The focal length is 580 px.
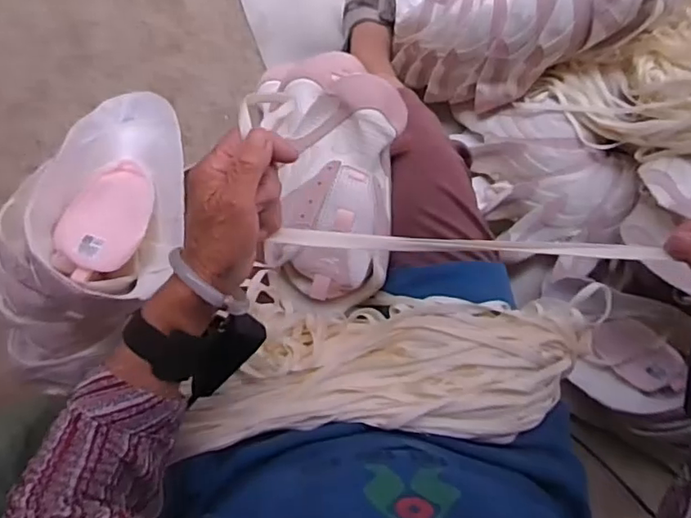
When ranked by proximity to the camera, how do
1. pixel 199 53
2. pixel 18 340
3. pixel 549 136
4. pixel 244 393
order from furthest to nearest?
pixel 199 53 → pixel 549 136 → pixel 18 340 → pixel 244 393

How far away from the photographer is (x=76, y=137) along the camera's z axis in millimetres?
591

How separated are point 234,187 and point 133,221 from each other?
274 mm

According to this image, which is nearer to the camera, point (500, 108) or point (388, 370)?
point (388, 370)

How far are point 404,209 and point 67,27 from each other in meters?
0.83

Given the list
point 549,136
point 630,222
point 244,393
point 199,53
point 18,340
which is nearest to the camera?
point 244,393

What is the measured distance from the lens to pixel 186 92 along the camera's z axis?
1005 millimetres

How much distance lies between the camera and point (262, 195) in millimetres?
394

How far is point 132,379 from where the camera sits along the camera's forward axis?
39.1 cm

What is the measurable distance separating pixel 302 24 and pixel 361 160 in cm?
56.9

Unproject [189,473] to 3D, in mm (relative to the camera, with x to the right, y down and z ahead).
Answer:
(-139, 190, 511)

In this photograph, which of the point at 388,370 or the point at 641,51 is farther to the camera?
the point at 641,51

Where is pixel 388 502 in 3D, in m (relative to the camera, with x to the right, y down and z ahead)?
(0.029, 0.164, 0.393)

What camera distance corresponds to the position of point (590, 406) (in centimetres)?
84.1

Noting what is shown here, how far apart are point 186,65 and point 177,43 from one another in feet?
0.16

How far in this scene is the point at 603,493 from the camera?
3.124 ft

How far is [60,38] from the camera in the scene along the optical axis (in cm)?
105.3

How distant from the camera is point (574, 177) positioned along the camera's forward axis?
83.7 centimetres

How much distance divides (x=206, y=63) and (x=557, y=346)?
776 millimetres

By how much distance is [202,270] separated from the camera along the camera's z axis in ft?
1.25

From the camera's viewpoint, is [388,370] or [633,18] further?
[633,18]

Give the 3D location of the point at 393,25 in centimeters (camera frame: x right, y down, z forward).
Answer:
(7.7, -37.2, 92.6)

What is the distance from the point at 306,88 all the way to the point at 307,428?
1.106 ft
